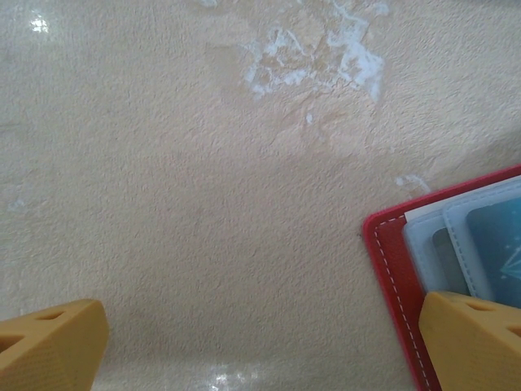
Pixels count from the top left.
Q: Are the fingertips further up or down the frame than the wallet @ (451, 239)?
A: Down.
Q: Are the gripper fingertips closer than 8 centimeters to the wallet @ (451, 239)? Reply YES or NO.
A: YES.
